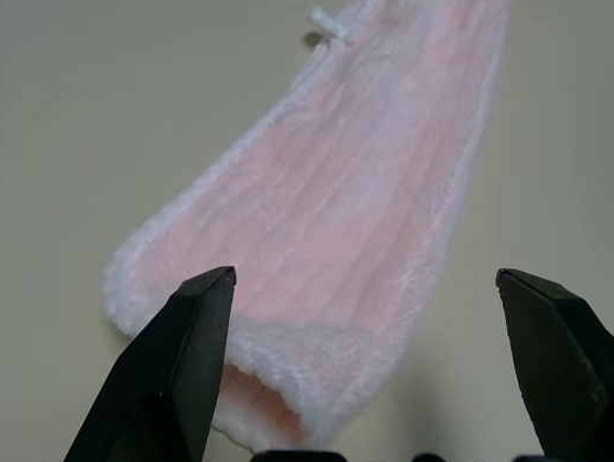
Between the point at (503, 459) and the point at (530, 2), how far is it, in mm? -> Roughly 360 mm.
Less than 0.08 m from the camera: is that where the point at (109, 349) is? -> No.
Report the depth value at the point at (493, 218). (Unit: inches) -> Roughly 8.8 in.
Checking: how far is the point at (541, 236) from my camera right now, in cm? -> Roughly 21.6 cm.
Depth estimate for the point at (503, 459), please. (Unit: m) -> Roughly 0.155 m.
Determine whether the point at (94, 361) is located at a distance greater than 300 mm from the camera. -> No.
